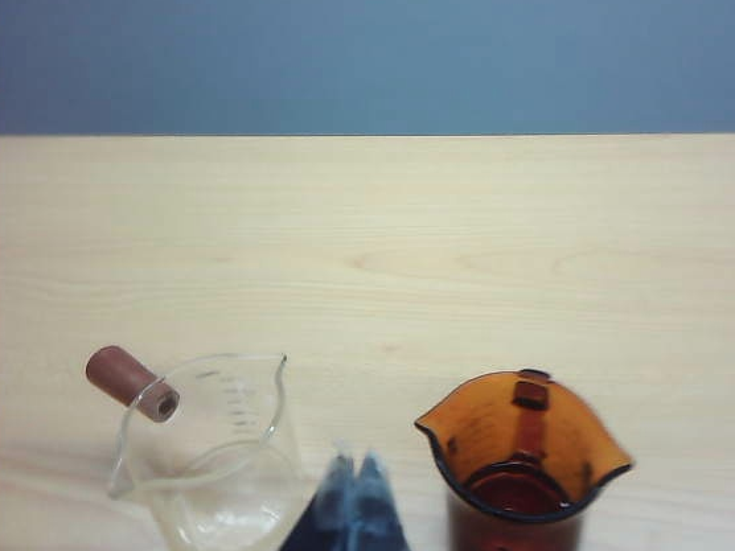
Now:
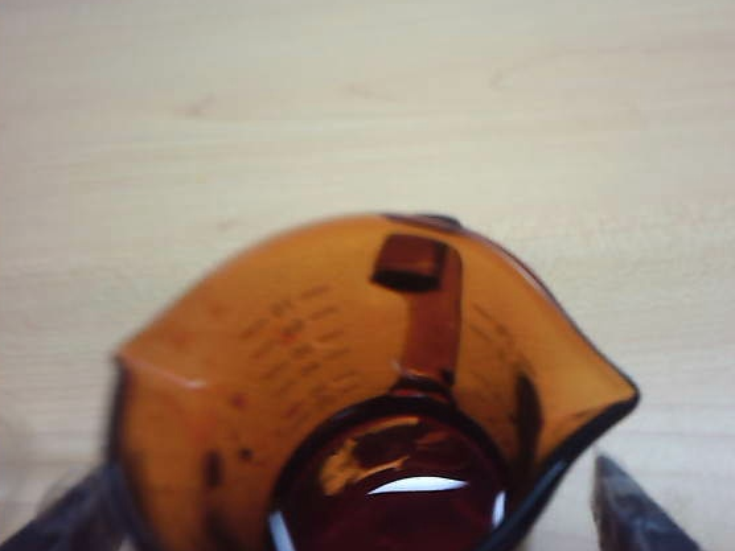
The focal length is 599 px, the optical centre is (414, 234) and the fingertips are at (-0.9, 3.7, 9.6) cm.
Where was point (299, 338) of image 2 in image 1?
[477, 425]
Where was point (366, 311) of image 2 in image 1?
[505, 416]
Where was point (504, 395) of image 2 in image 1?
[574, 463]
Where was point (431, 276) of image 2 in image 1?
[541, 403]
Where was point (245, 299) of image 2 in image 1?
[462, 404]
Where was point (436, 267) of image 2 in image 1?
[543, 399]
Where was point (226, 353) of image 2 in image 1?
[453, 427]
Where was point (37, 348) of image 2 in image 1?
[293, 413]
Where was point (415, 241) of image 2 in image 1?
[531, 385]
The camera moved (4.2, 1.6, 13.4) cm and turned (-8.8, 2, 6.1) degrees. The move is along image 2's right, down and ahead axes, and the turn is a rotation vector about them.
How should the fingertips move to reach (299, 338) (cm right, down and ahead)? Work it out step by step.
In image 1: (477, 425)
Lens distortion: small
With the camera's turn undone = (477, 425) rotated by (8.8, -2, -6.1) degrees = (468, 321)
Parallax in x = 468 - 299 = 169 px
Pixels from centre = 468 - 414 = 54 px
Depth = (focal length * move right - pixels from centre * move ahead) / parallax = (599 * 4.2 - 54 * 13.4) / 169 = (2515.8 - 723.6) / 169 = 1792.2 / 169 = 10.6 cm
Right of the camera = (x - centre x) * depth / focal length = (299 - 414) * 10.6 / 599 = -2.0 cm
Down from the camera = (y - centre y) * depth / focal length = (338 - 234) * 10.6 / 599 = 1.8 cm
Offset = (right, down, depth) - fingertips = (-2.0, 1.8, 10.6) - (-0.9, 3.7, 9.6) = (-1.1, -1.9, 1.0) cm
Between the fingers? no
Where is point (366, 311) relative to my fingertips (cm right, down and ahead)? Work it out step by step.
In image 1: (505, 416)
Lens distortion: small
With the camera's turn undone = (505, 416) rotated by (8.8, -2, -6.1) degrees = (494, 310)
Parallax in x = 494 - 366 = 128 px
Pixels from centre = 494 - 414 = 80 px
Depth = (focal length * move right - pixels from centre * move ahead) / parallax = (599 * 4.2 - 80 * 13.4) / 128 = (2515.8 - 1072) / 128 = 1443.8 / 128 = 11.3 cm
Right of the camera = (x - centre x) * depth / focal length = (366 - 414) * 11.3 / 599 = -0.9 cm
Down from the camera = (y - centre y) * depth / focal length = (311 - 234) * 11.3 / 599 = 1.5 cm
Offset = (right, down, depth) - fingertips = (-0.9, 1.5, 11.3) - (-0.9, 3.7, 9.6) = (0.0, -2.2, 1.7) cm
Between the fingers? no
